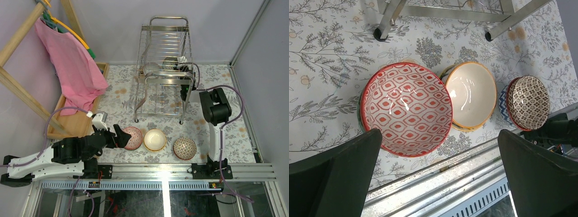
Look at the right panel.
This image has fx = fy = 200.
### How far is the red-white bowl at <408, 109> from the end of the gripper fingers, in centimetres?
Something like 15.0 cm.

